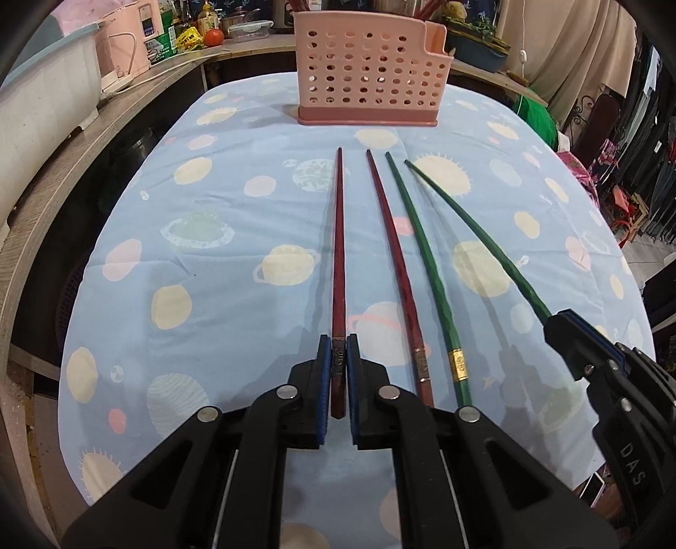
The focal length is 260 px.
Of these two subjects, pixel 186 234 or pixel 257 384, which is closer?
pixel 257 384

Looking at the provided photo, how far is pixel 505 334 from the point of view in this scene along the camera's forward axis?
0.151 m

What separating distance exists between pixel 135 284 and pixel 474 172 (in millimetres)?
337

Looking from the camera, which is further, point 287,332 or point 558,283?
point 558,283

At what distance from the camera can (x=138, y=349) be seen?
5.26 inches

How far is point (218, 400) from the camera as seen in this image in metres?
0.125

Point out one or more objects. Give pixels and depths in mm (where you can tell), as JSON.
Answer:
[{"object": "blue planet-print tablecloth", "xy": [211, 236], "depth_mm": 182}, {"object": "pink perforated utensil holder", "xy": [367, 68], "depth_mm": 218}, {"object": "wooden counter", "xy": [85, 139]}]

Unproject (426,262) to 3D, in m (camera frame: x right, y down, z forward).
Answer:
(0.062, -0.009, 0.176)

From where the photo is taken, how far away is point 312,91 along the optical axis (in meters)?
0.240

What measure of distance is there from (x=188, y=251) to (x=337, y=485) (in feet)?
0.610

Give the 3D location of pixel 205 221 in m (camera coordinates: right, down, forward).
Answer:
(-0.109, -0.043, 0.190)

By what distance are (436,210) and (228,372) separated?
0.648 feet

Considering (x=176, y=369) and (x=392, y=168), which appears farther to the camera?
(x=392, y=168)

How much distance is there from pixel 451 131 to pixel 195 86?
638 millimetres

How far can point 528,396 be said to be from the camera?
0.127 metres

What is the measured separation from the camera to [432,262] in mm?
174

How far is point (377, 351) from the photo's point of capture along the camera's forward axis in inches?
5.71

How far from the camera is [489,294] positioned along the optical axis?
0.545ft
